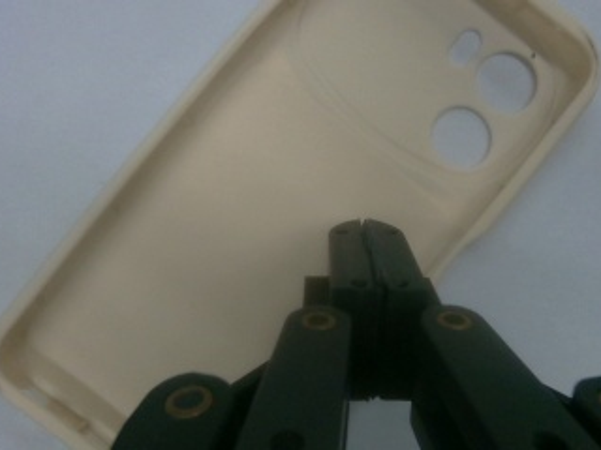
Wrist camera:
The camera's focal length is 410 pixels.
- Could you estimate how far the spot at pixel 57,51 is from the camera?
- 0.120 m or so.
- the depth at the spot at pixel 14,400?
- Estimated at 0.123 m.
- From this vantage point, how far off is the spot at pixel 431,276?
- Its depth is about 0.113 m.
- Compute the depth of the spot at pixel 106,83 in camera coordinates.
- About 0.120 m from the camera.
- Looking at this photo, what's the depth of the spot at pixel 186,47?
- That's 0.119 m.
